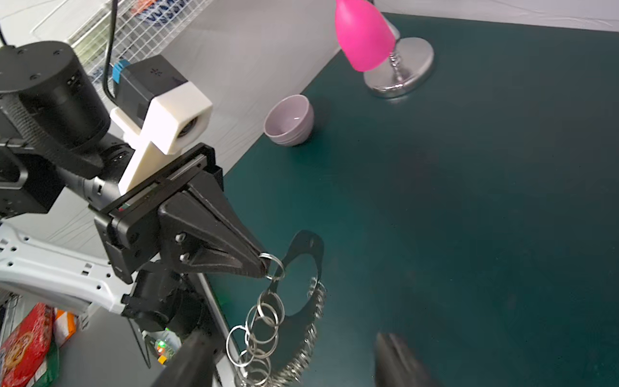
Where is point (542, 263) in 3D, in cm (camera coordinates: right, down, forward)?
(26.9, 7.4, 40.4)

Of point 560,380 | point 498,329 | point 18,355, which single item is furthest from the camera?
point 18,355

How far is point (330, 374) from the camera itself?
0.444 meters

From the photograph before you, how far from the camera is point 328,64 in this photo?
0.868 meters

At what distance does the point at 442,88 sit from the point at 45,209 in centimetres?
63.3

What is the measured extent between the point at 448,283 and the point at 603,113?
0.307 metres

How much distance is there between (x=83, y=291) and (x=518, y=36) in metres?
0.833

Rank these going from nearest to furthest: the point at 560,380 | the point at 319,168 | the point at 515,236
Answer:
the point at 560,380 → the point at 515,236 → the point at 319,168

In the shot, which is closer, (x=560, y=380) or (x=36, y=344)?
(x=560, y=380)

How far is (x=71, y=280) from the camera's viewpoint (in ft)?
1.489

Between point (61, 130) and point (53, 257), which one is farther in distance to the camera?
point (53, 257)

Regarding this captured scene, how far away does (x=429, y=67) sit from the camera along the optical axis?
659mm

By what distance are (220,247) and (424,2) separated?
793mm

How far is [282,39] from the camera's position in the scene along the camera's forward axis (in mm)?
828

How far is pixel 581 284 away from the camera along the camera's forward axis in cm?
37.8

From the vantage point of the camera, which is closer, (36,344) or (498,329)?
(498,329)

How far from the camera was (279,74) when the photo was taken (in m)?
0.860

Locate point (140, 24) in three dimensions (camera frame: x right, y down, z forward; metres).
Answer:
(-0.299, -0.279, 0.534)

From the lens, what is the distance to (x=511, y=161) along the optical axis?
19.14 inches

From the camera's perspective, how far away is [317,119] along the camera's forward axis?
75.8 centimetres

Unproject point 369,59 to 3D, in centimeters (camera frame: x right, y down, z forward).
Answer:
(10.5, -22.4, 57.0)

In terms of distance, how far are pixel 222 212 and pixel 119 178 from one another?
0.081 m

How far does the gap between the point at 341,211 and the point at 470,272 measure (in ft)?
0.710
